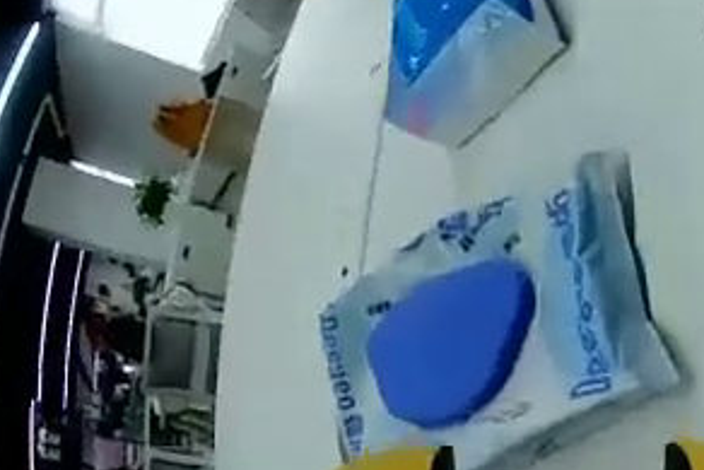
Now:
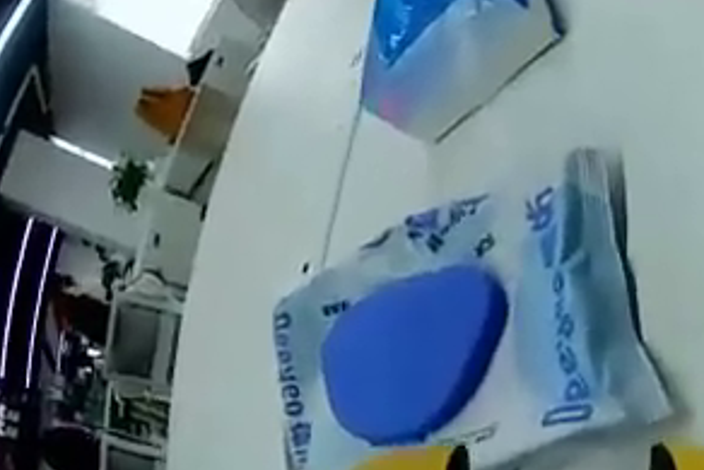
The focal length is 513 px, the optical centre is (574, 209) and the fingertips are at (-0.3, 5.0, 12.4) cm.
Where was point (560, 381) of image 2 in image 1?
[583, 359]
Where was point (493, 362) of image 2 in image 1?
[524, 346]
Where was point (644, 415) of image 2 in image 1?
[656, 384]
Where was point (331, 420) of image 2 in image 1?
[382, 410]
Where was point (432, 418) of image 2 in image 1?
[475, 399]
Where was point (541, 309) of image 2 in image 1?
[564, 297]
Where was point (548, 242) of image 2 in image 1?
[567, 237]
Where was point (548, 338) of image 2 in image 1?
[571, 322]
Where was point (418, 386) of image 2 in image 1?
[459, 372]
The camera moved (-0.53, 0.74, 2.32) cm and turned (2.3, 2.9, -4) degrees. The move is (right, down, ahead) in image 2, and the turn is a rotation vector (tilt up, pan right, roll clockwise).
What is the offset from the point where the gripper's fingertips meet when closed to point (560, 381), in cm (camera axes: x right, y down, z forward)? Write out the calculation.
In image 1: (583, 359)
Lens distortion: small
Corrected for the turn = (583, 359) rotated by (-2.3, -2.9, 4) degrees = (546, 381)
Shift in x = 546 - 560 = -14 px
Pixels from centre = 546 - 574 = -28 px
Depth = (focal length * move right - pixels from centre * move ahead) / shift = (513 * (-0.53) - (-28) * 2.32) / (-14) = (-271.89 - (-64.96)) / (-14) = -206.93 / (-14) = 14.8 cm
Right of the camera ~ -0.4 cm
Down from the camera ~ 5.2 cm
From the fingertips = (right, down, depth) - fingertips = (-0.4, 5.2, 14.8) - (-0.3, 5.0, 12.4) = (-0.1, 0.2, 2.4) cm
Would the fingertips close on that exact spot? no
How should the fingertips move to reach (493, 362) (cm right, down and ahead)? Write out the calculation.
In image 1: (524, 346)
Lens distortion: small
Corrected for the turn = (524, 346) rotated by (-2.3, -2.9, 4) degrees = (487, 364)
Shift in x = 487 - 493 = -6 px, too small to triangulate
Estimated depth ~ 18.7 cm
Right of the camera ~ -3.1 cm
Down from the camera ~ 5.8 cm
From the fingertips = (right, down, depth) - fingertips = (-3.1, 5.8, 18.7) - (-0.3, 5.0, 12.4) = (-2.8, 0.8, 6.3) cm
Would the fingertips close on that exact spot? no
